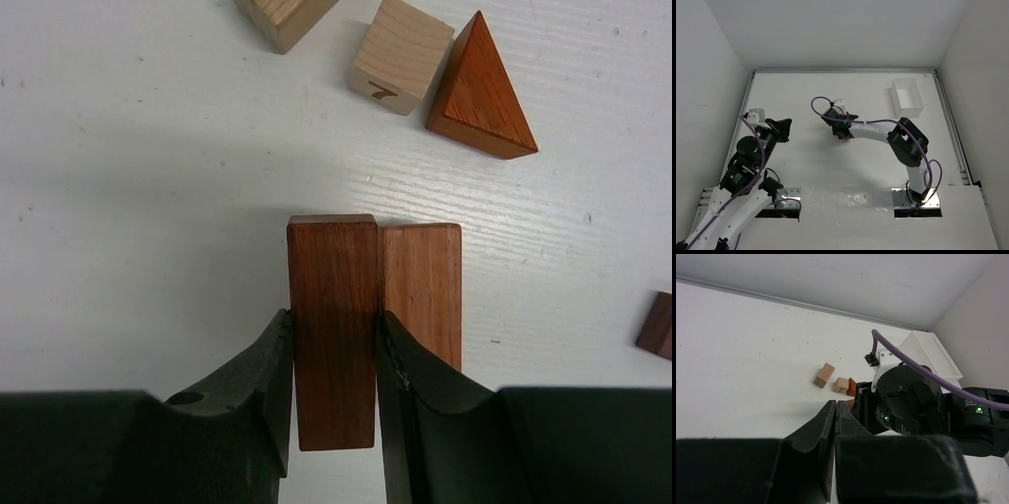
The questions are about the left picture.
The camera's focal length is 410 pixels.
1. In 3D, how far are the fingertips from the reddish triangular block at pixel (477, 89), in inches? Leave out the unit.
4.0
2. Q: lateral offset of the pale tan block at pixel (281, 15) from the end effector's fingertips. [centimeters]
left 1.9
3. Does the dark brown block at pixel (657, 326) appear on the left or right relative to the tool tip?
right
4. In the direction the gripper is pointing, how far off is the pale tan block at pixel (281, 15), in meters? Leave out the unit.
0.084
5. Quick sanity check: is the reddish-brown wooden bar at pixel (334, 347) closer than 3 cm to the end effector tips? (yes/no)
yes
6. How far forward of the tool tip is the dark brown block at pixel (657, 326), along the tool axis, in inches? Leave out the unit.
0.8
